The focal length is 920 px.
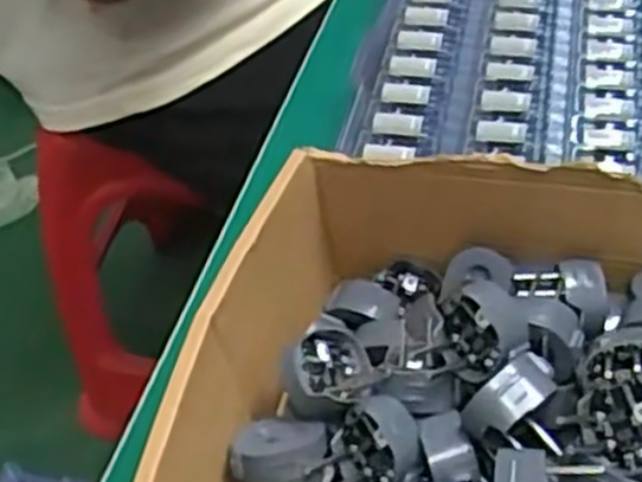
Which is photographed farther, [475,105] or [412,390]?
[475,105]

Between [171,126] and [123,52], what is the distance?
0.066 metres

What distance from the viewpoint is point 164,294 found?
1350mm

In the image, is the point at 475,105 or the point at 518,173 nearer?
the point at 518,173

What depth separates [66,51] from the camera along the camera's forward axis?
690mm

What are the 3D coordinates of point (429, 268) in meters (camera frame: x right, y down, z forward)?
(0.041, 0.010, 0.348)

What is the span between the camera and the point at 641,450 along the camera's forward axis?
25.1cm

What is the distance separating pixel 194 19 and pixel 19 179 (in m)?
0.900

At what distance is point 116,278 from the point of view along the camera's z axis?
135.4cm

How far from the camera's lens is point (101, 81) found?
0.695m

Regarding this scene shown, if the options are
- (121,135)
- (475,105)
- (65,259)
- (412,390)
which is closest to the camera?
(412,390)

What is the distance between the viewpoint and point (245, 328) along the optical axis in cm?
29.1

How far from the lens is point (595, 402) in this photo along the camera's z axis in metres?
0.259

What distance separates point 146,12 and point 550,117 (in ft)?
1.277

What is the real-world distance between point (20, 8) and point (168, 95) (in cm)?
12.9

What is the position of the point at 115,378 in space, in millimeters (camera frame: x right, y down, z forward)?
(-222, 147, 1046)

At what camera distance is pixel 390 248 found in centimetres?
34.6

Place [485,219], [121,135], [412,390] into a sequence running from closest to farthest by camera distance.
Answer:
1. [412,390]
2. [485,219]
3. [121,135]

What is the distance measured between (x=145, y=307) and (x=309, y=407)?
1.098 metres

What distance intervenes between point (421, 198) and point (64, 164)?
0.656 metres

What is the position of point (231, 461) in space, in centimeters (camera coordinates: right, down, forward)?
(-2.6, 6.5, 28.4)

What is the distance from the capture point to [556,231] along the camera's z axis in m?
0.319

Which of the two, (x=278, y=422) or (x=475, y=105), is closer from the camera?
(x=278, y=422)
